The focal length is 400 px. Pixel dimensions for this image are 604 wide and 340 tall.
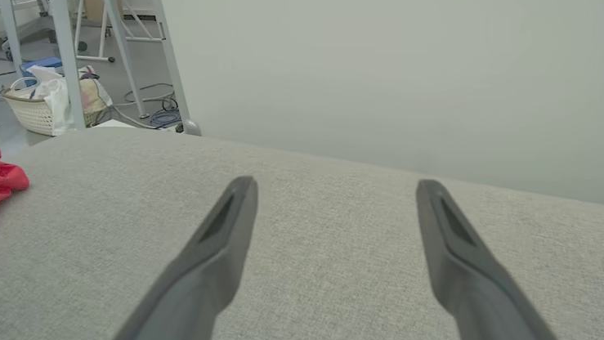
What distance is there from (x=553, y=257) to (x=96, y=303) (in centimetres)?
36.3

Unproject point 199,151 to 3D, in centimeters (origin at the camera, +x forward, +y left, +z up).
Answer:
(53.1, 13.3, 2.5)

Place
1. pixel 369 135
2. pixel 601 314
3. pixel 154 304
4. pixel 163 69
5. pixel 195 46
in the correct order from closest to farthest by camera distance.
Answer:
pixel 154 304, pixel 601 314, pixel 369 135, pixel 195 46, pixel 163 69

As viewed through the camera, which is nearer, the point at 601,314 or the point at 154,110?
the point at 601,314

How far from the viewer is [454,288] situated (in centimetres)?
8.0

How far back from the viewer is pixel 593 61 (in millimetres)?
477

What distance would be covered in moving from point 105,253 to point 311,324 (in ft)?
0.650

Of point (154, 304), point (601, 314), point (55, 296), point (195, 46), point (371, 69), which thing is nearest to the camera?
point (154, 304)

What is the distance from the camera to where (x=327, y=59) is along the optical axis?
26.06 inches

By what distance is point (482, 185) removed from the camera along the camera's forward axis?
43.5cm

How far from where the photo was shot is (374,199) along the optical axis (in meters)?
0.402

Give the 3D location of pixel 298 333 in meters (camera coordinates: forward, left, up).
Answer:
(0.274, 0.002, -0.110)

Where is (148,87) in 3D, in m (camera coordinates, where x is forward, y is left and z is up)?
(1.888, 0.716, 0.385)

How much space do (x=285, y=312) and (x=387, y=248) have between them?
0.102m

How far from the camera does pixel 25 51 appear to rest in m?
2.474

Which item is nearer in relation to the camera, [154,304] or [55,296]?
[154,304]

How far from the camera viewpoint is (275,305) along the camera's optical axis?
11.64 inches

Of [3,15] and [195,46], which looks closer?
[195,46]

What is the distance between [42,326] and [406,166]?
1.801 ft

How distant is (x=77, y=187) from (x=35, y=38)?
9.234ft

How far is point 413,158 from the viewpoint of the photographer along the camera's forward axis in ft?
2.213

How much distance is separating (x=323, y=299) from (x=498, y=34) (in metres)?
0.429

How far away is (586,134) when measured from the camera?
1.720ft
